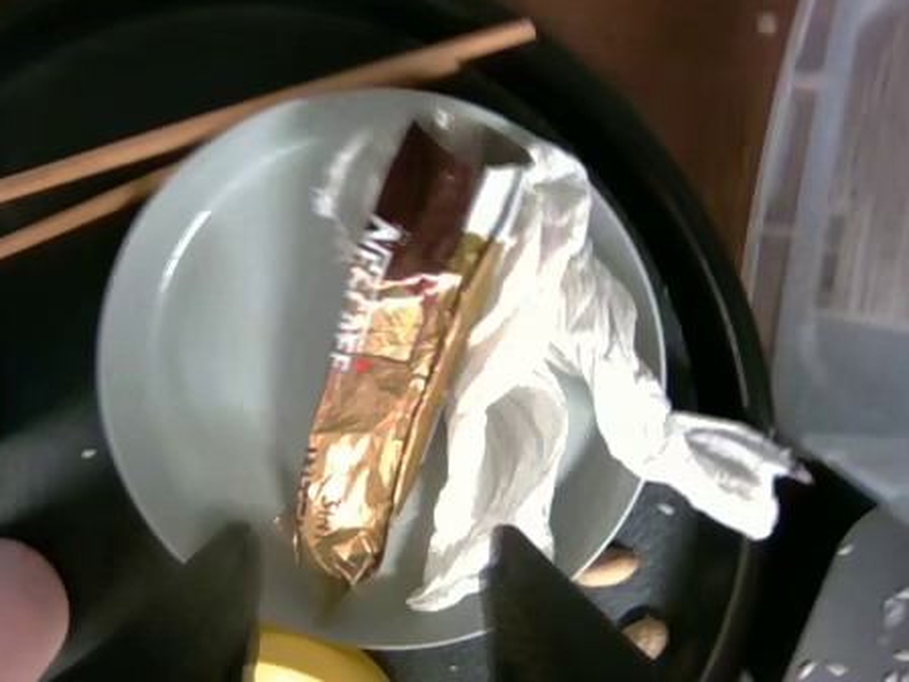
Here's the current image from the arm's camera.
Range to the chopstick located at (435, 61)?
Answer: 20.6 cm
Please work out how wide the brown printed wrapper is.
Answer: 3.7 cm
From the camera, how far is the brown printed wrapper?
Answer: 18.4 cm
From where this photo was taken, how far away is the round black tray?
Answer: 23.7 cm
